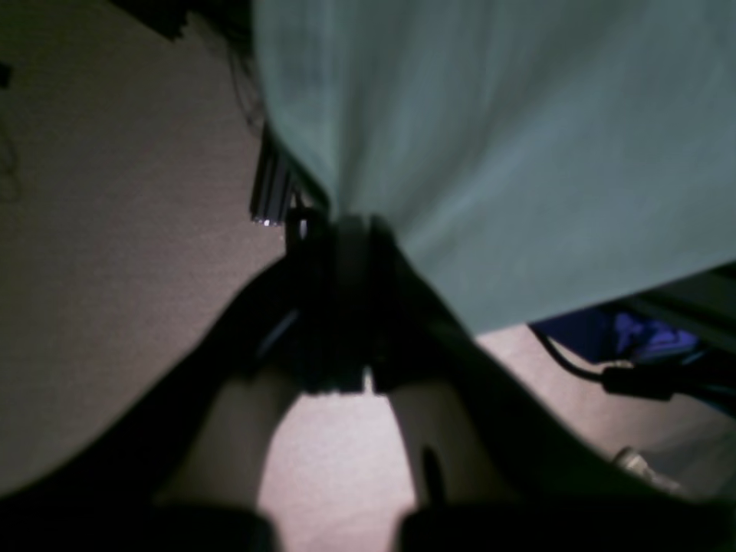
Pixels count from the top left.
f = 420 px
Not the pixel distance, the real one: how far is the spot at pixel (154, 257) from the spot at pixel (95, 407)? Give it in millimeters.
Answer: Approximately 364 millimeters
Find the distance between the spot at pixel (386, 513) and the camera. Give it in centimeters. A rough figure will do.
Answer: Approximately 124 centimeters
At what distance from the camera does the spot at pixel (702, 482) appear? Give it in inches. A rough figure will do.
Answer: Approximately 74 inches
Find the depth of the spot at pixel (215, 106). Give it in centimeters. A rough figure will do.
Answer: Approximately 78 centimeters
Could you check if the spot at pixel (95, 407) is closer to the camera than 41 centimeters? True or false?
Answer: False
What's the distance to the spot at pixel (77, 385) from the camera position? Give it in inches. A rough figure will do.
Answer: Approximately 33 inches
